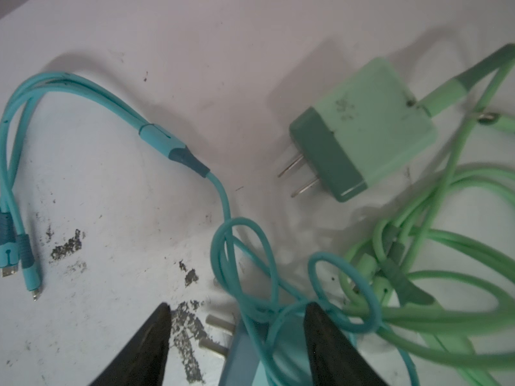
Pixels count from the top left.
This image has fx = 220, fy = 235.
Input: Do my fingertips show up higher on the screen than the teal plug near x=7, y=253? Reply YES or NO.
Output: NO
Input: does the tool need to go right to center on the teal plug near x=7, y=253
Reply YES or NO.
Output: NO
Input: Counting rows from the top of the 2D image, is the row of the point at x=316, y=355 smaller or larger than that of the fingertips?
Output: larger
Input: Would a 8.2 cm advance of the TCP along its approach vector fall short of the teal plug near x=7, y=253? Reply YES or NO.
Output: NO
